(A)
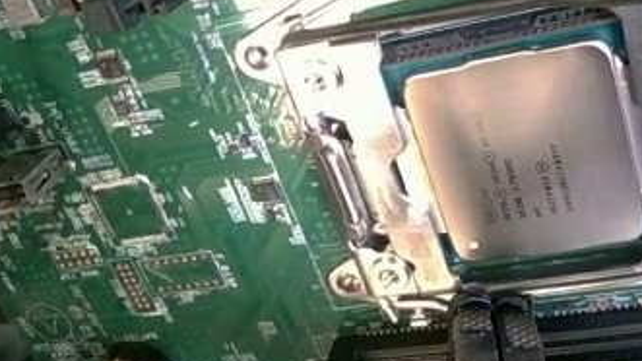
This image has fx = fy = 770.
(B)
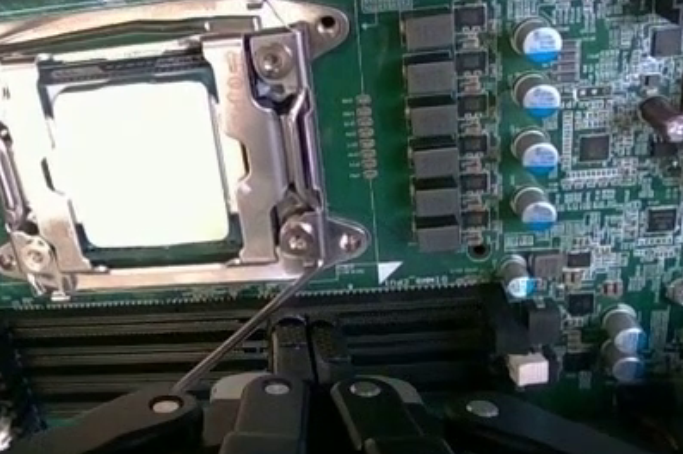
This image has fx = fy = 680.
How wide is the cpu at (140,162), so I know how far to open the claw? roughly 1.7 in
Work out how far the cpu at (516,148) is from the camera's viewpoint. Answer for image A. 5.6 in from the camera.
